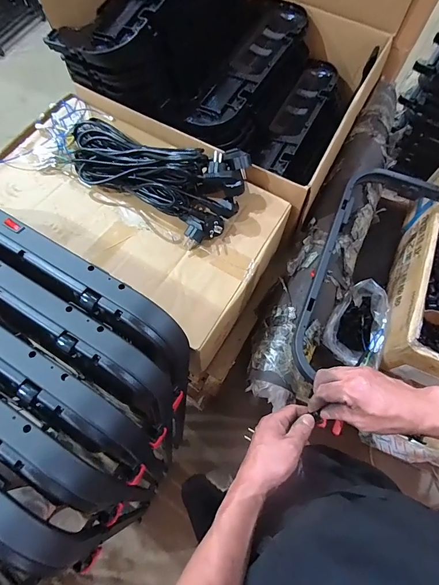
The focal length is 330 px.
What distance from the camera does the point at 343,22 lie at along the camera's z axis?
825 millimetres

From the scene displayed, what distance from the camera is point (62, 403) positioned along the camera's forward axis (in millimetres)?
368

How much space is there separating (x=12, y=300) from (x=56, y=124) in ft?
1.44

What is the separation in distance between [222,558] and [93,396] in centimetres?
23.7

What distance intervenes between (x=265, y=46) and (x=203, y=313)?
701 millimetres

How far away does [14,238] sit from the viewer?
1.422ft

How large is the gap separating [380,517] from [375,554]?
0.07 m

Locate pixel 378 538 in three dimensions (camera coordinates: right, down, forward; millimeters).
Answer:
(136, 211, 279)

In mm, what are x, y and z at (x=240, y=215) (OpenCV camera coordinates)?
(40, -146, 614)

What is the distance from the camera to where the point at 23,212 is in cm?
60.6

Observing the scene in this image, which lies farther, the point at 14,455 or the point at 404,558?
the point at 14,455

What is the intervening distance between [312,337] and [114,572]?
120.7cm

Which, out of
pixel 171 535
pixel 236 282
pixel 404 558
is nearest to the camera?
pixel 404 558

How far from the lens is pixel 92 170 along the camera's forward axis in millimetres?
631

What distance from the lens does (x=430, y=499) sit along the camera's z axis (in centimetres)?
121.7

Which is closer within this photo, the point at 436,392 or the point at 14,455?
the point at 14,455

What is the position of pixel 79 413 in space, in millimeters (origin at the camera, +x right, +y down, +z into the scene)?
(-157, 136, 366)

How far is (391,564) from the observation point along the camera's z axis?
239 millimetres

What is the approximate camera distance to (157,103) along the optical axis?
698 millimetres

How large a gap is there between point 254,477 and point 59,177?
0.63 metres

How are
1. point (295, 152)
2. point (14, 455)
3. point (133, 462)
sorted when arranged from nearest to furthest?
1. point (14, 455)
2. point (133, 462)
3. point (295, 152)

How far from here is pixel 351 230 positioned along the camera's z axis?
2.189 ft

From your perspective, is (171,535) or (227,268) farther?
(171,535)
